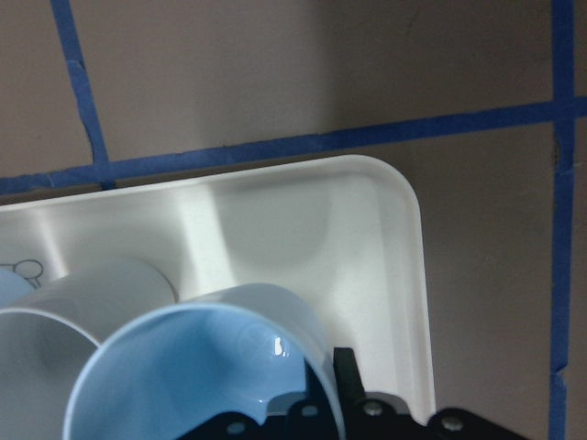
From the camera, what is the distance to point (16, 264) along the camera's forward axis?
23.8 centimetres

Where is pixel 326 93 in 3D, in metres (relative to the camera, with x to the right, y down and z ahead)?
(0.014, -0.062, 0.208)

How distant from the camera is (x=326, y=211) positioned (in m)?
0.22

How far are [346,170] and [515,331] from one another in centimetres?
13.5

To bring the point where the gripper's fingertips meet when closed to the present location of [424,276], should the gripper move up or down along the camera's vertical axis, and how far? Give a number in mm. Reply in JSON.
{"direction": "up", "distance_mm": 28}

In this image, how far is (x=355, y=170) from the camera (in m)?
0.21

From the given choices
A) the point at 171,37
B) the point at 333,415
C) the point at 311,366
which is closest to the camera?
the point at 333,415

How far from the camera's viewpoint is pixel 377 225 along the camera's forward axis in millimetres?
221

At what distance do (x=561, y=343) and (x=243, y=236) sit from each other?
7.47 inches

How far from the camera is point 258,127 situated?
21.5 cm

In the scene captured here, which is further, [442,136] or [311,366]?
[442,136]

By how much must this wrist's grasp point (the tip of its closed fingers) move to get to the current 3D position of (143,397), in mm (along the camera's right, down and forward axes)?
(-70, 9, 1)

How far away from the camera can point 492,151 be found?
0.21 metres

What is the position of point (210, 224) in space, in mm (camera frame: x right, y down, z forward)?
(-46, 3, 226)

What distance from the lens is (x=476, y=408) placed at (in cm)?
25.6

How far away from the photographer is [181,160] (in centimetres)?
22.2

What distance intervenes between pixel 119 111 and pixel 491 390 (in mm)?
261

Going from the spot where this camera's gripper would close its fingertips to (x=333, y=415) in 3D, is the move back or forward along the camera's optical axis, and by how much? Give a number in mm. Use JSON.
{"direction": "back", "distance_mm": 48}

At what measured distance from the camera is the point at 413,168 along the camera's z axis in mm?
216

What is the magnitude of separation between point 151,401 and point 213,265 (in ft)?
0.27

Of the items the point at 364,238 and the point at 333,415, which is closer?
the point at 333,415

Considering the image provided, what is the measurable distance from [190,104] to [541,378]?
9.84 inches

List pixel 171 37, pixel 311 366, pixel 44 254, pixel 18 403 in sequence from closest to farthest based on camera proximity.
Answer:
1. pixel 311 366
2. pixel 18 403
3. pixel 171 37
4. pixel 44 254

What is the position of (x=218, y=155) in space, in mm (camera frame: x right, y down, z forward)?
(-41, -33, 220)

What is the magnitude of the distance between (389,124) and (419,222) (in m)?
0.05

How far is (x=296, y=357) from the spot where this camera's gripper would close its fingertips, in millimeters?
51
